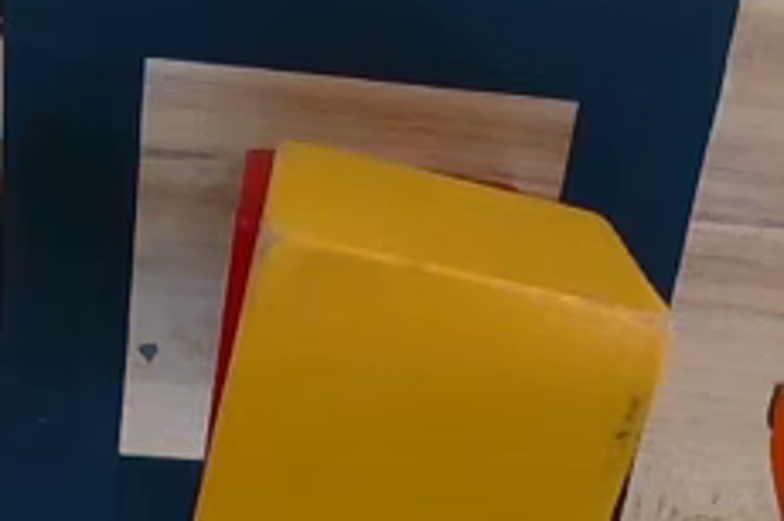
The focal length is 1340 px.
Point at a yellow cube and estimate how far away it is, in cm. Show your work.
Pixel: (451, 345)
Opposite edges: (229, 373), (628, 465)
Span in pixels = √((628 - 229)² + (465 - 373)²) = 409 px
Real span ≈ 3.8 cm
Distance = focal length · real span / span in pixels = 1340 · 3.8 / 409 = 12.4 cm
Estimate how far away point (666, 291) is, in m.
0.203
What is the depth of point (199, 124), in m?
0.193
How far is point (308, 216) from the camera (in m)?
0.124
